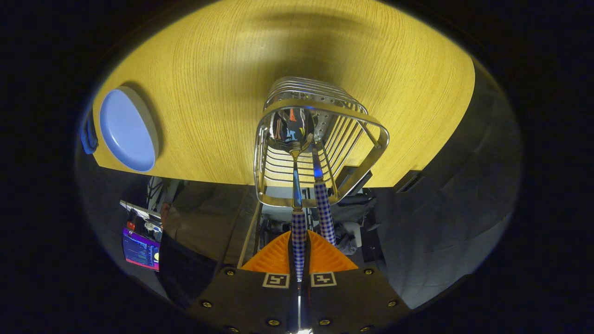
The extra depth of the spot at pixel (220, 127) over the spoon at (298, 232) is 0.051 m.
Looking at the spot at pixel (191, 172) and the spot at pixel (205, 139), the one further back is the spot at pixel (191, 172).
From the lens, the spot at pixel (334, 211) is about 1.044 m away.
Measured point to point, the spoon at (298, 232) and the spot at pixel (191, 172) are 0.240 m apart.
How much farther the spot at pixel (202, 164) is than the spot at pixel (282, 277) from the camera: 0.157 m.
